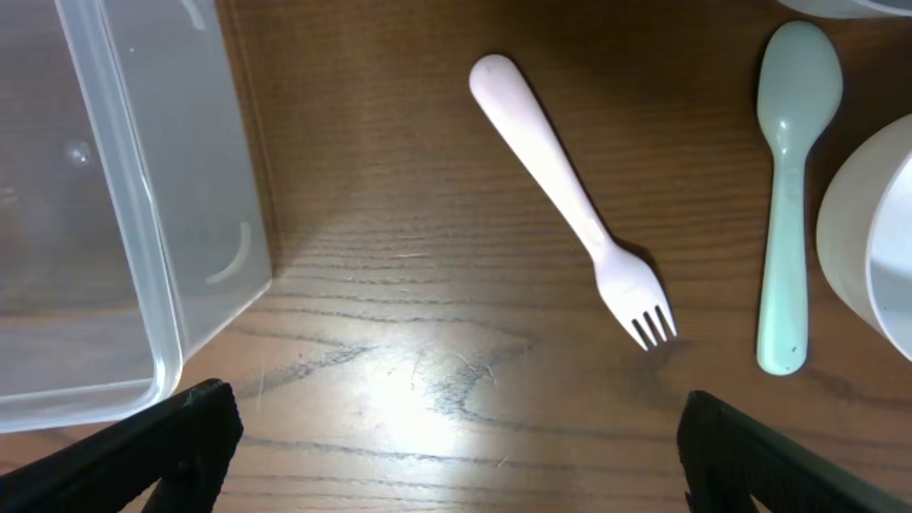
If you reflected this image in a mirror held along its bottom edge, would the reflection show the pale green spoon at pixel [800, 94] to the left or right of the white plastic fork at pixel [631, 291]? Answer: right
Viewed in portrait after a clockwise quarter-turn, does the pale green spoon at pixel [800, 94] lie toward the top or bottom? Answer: bottom
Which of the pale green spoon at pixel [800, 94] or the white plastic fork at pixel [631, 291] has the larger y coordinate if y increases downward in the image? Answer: the white plastic fork
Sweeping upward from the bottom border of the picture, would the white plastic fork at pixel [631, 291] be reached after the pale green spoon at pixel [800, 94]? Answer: no
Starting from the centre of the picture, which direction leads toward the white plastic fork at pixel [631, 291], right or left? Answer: right
